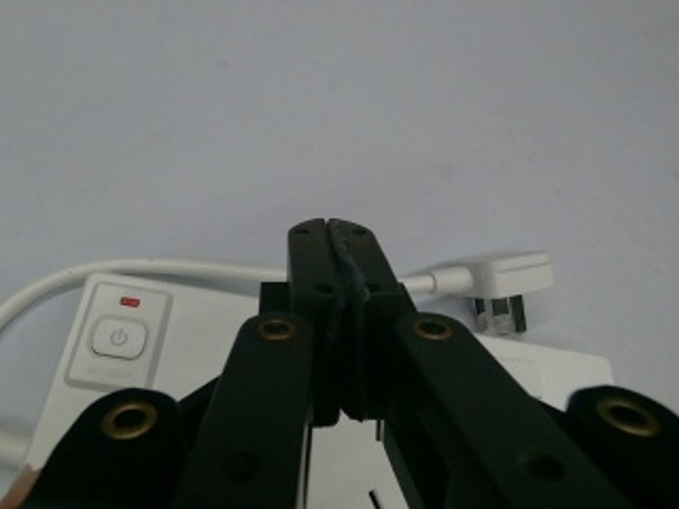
Input: Could you work out the distance between the surface at x=620, y=457 and the plug at x=508, y=278? I need it in mm.
Output: 146
Input: The plug at x=508, y=278 or the small red light at x=130, y=300: which one is farther away from the camera?
Output: plug
Input: How far would I have to move to get from the small red light at x=130, y=300 to the surface at x=416, y=30 in a straight line? I need it in mm.
Output: 256
Input: Find the distance between the surface at x=523, y=264 and the surface at x=610, y=471. I need it in mm.
Output: 149
